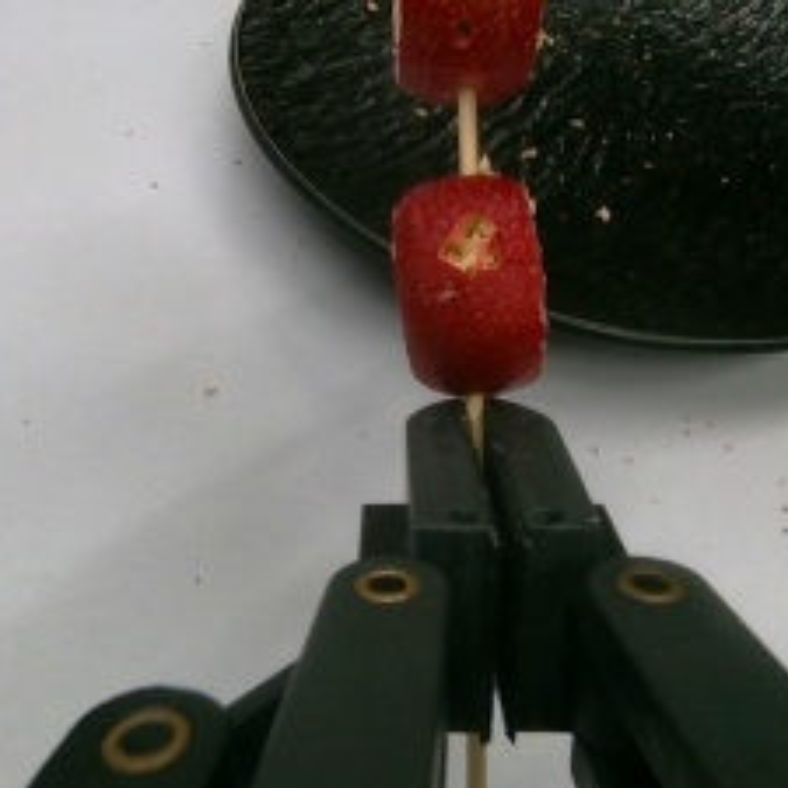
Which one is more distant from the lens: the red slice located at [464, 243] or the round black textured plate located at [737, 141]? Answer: round black textured plate
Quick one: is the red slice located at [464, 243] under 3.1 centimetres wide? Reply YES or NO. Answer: YES.
